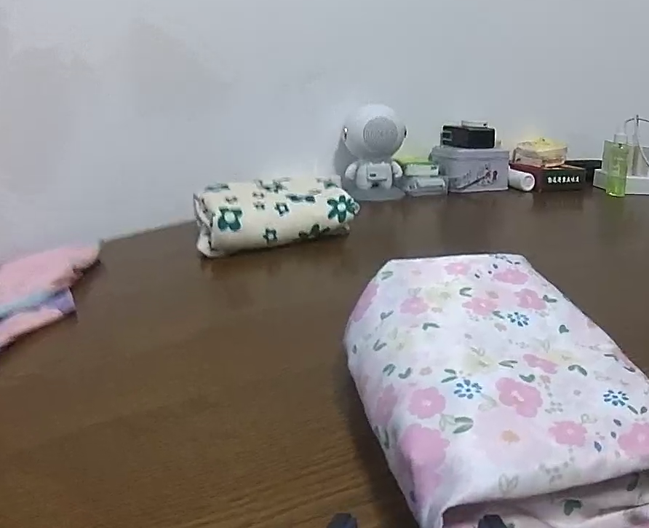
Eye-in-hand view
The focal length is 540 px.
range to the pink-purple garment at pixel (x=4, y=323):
41.0 cm
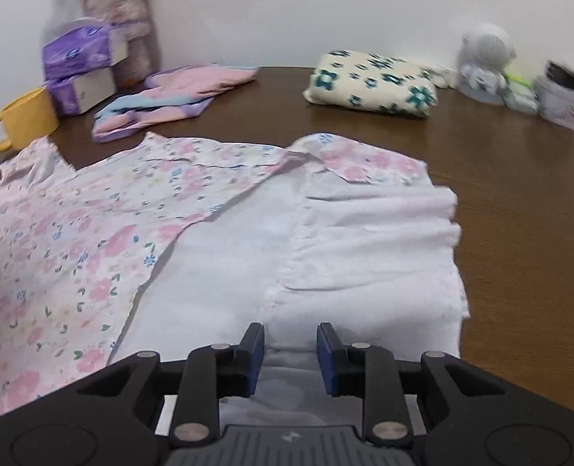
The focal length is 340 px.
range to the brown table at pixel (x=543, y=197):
25.4 cm
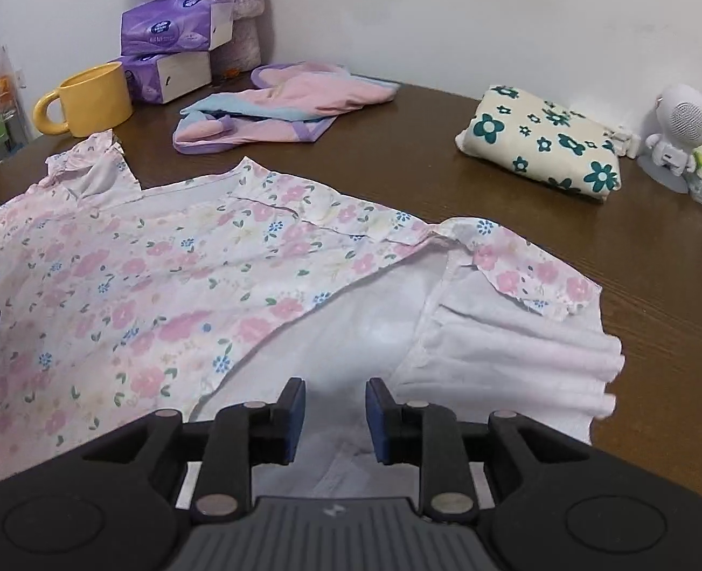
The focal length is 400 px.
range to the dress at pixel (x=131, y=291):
21.7 cm
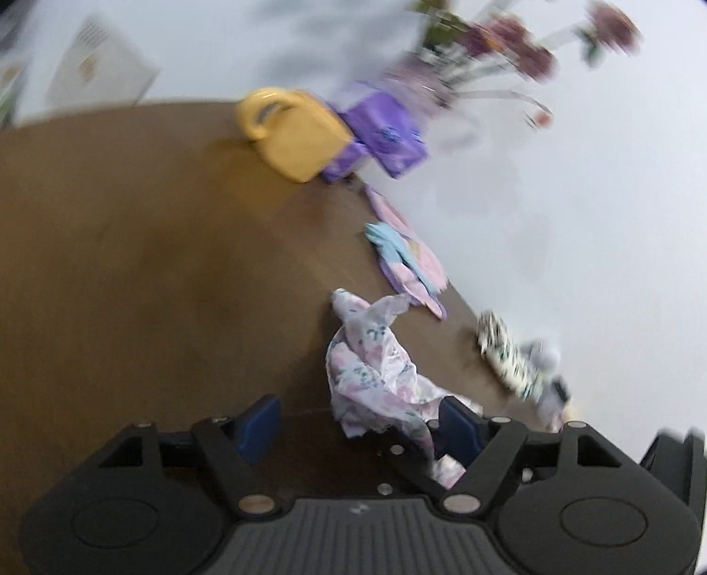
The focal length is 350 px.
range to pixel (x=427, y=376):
35.0 cm
